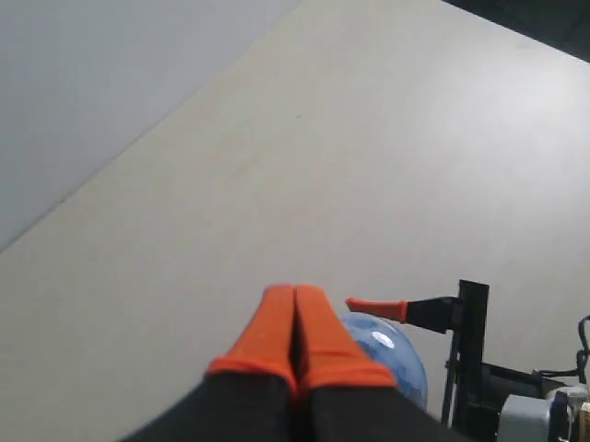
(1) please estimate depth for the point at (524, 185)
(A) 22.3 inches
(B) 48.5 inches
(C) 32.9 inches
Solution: A
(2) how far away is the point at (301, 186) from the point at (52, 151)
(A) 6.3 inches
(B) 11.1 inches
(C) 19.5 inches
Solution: B
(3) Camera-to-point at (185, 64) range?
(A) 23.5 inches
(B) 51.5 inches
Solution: A
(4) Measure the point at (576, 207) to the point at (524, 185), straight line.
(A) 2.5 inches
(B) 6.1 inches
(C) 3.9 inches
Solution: A
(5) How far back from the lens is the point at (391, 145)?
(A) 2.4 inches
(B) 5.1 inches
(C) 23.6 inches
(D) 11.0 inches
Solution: C
